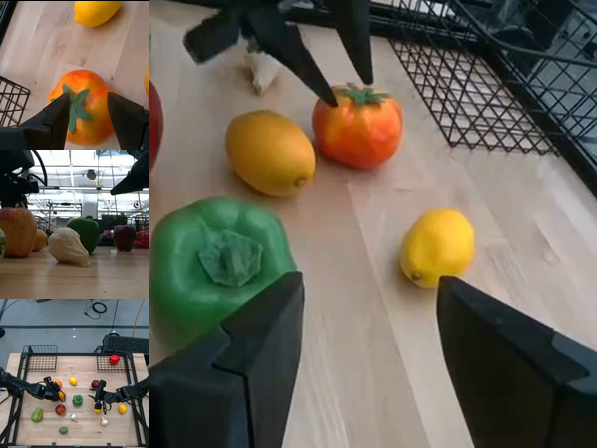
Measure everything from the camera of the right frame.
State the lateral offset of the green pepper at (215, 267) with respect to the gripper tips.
Probably 6.5 centimetres to the left.

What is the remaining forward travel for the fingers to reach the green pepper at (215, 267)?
Approximately 7.7 centimetres.

